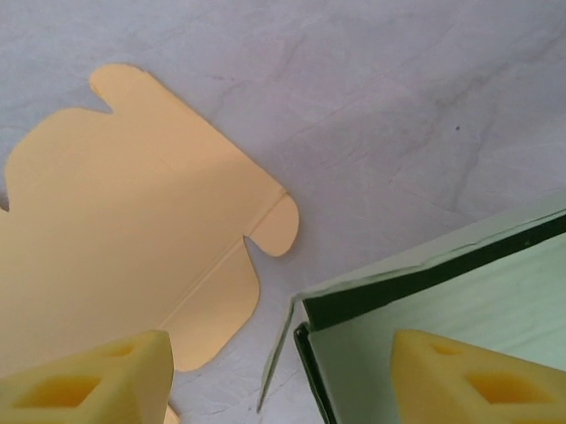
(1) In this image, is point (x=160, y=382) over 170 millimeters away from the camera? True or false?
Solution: false
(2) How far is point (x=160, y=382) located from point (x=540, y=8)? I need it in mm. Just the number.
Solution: 320
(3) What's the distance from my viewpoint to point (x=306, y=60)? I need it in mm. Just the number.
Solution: 278
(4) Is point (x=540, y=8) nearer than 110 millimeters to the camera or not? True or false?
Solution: false
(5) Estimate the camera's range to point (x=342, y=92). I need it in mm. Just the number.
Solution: 269
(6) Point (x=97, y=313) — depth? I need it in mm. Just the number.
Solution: 256
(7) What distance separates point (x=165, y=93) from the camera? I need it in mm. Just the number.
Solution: 286
